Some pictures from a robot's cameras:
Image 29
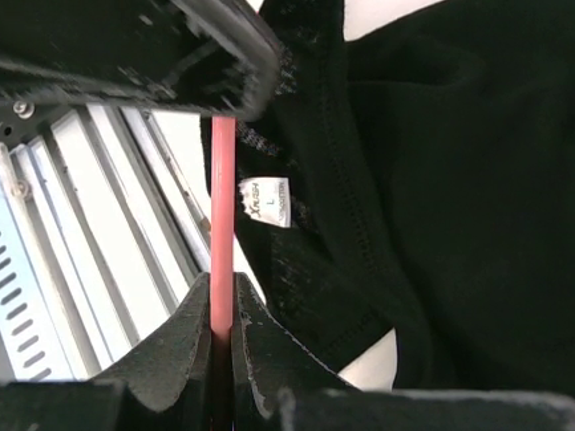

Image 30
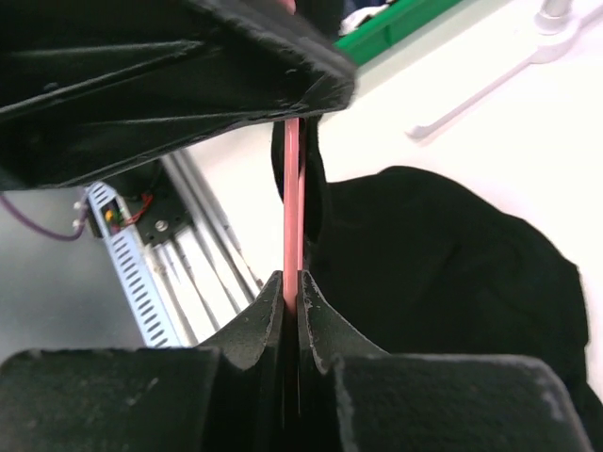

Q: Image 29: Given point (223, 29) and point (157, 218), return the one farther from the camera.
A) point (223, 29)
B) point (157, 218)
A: B
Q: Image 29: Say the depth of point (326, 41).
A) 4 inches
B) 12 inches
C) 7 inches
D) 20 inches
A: C
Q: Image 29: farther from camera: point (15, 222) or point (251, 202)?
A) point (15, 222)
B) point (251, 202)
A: A
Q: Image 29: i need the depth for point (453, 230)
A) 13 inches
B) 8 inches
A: B
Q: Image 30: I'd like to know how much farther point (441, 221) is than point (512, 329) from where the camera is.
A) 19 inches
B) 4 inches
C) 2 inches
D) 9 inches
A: C
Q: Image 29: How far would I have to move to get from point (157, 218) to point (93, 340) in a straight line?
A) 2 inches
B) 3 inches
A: B
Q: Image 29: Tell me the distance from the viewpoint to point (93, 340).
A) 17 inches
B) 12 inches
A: B
